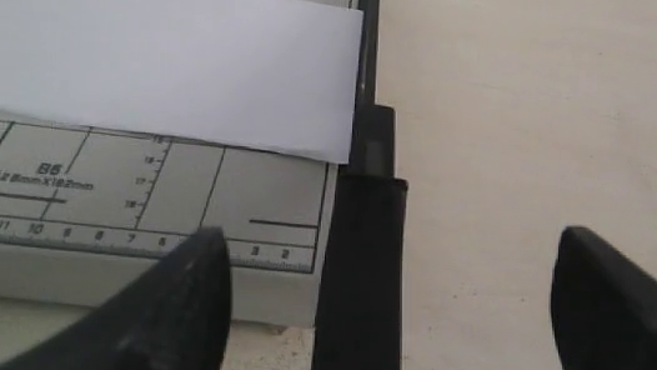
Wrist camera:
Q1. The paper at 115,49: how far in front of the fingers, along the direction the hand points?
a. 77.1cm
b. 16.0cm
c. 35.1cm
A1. b. 16.0cm

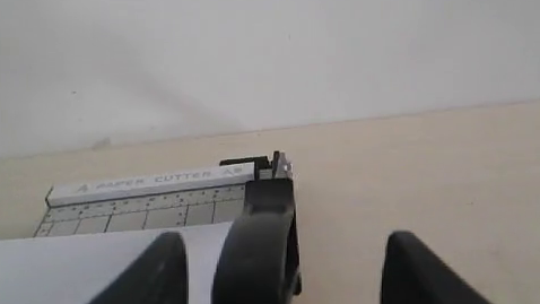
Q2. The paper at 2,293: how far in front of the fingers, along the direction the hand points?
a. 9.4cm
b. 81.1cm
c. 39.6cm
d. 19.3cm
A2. d. 19.3cm

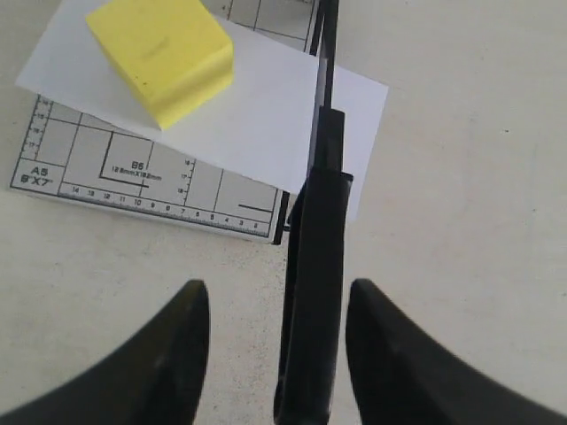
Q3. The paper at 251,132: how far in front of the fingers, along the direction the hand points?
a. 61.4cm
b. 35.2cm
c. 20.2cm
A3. c. 20.2cm

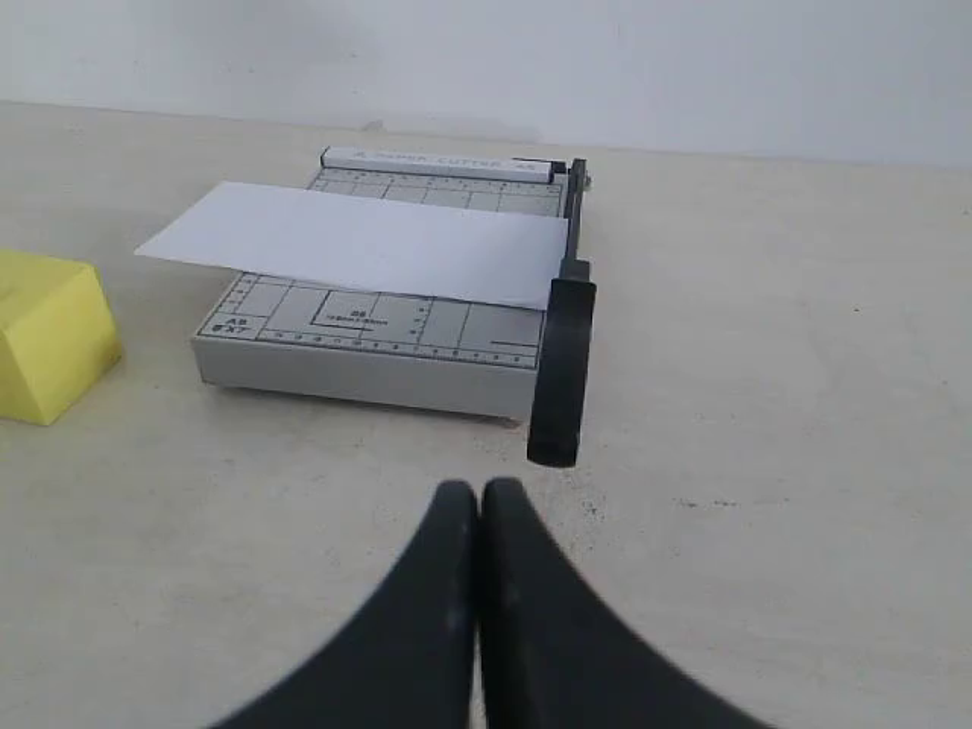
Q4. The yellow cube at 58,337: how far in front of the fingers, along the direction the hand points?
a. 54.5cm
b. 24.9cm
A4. b. 24.9cm

